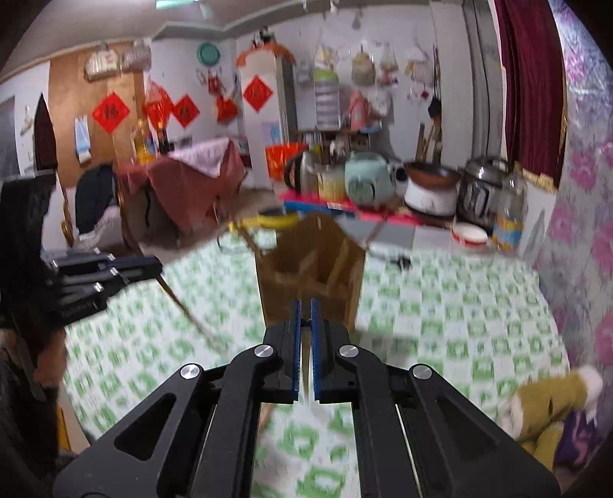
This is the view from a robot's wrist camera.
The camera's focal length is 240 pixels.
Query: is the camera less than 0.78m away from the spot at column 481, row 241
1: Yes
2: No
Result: 1
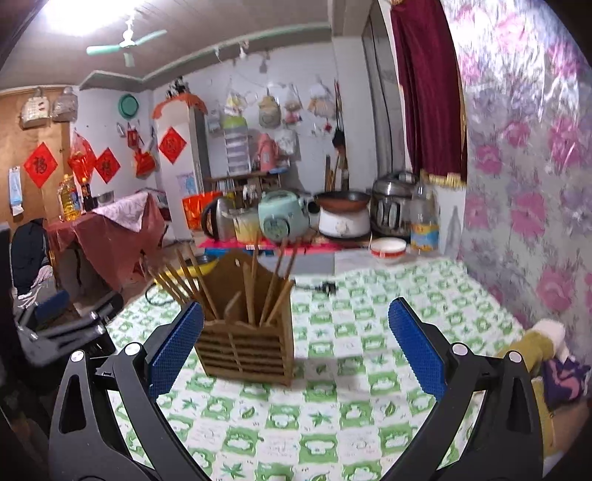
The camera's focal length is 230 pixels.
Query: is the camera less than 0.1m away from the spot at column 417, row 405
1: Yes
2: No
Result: 2
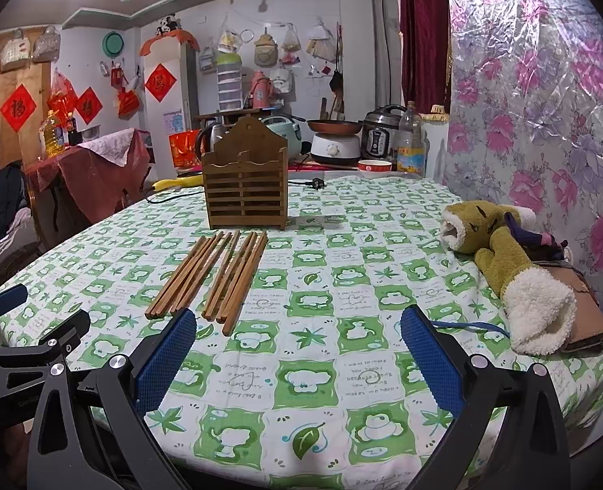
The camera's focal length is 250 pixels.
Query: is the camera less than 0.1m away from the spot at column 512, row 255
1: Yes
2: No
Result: 2
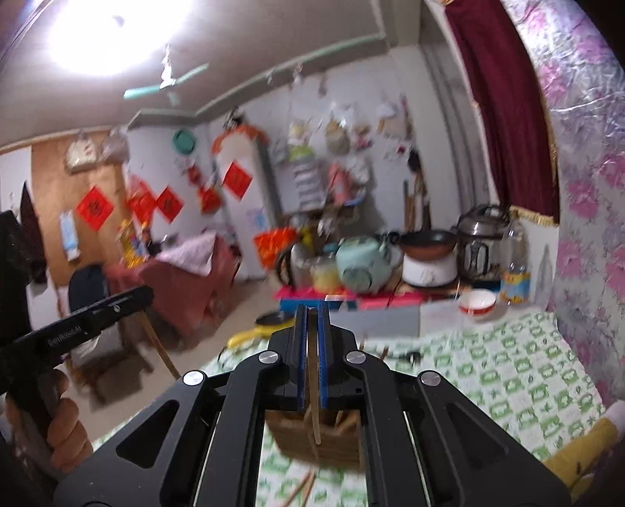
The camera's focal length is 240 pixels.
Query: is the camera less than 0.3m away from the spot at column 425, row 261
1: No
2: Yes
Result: 1
